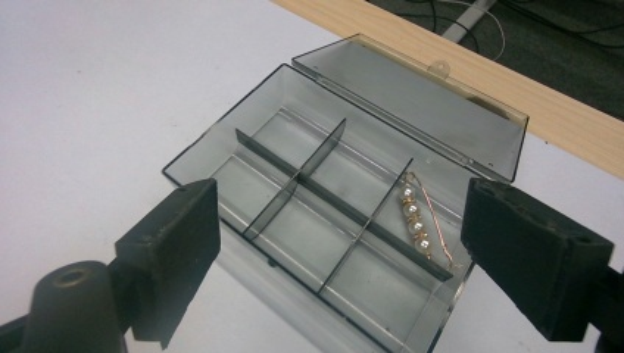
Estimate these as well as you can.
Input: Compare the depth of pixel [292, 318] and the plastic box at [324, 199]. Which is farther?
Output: plastic box at [324, 199]
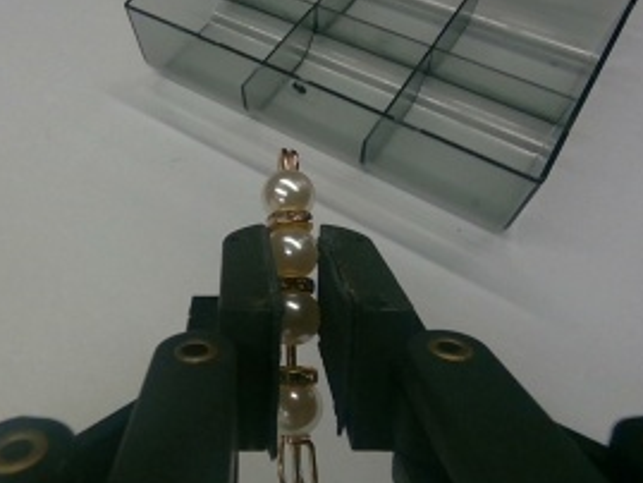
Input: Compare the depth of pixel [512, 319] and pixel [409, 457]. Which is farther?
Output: pixel [512, 319]
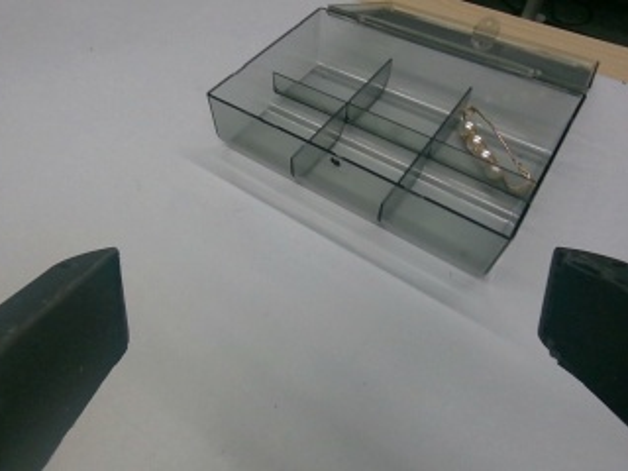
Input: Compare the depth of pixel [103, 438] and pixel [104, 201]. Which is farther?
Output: pixel [104, 201]
